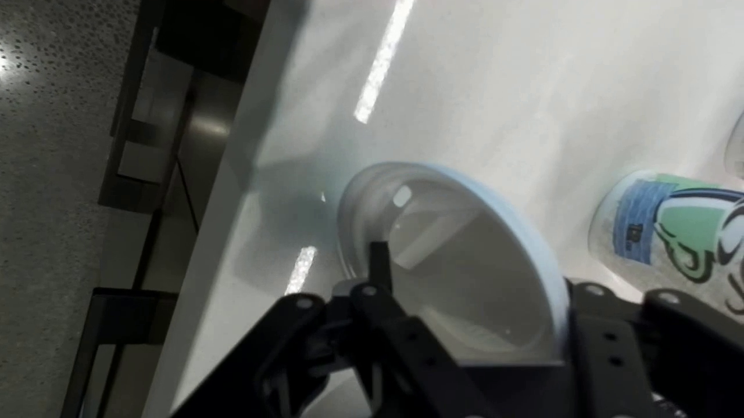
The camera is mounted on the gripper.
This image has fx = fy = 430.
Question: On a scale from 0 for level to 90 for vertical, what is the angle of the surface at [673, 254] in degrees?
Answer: Approximately 84 deg.

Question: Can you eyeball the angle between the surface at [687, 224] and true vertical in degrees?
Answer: Approximately 8 deg.

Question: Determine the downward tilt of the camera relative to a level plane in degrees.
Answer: Approximately 53 deg.

